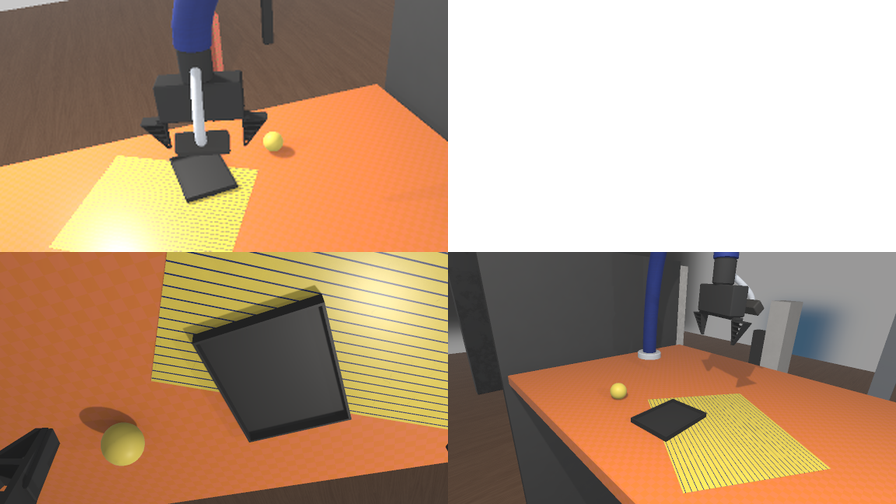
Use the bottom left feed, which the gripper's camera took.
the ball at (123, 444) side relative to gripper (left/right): Left
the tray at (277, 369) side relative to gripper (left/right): Right
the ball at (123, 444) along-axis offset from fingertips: 12.9 cm
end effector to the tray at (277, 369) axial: 15.5 cm
